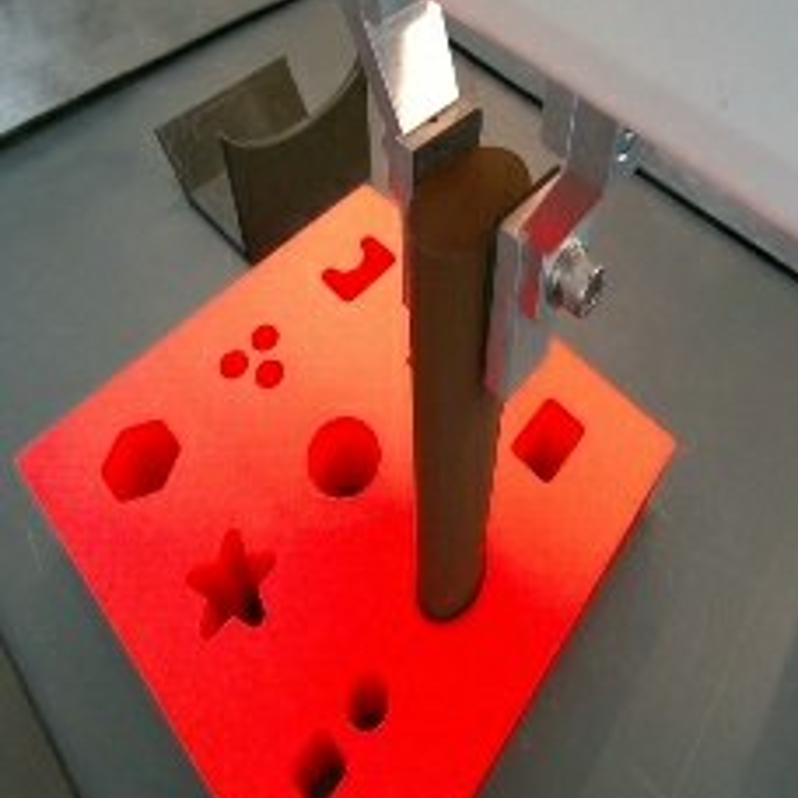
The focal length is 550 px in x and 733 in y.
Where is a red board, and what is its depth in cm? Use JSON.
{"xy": [239, 502], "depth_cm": 24.4}
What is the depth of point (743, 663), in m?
0.27
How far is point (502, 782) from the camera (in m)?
0.24
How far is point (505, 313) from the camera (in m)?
0.11
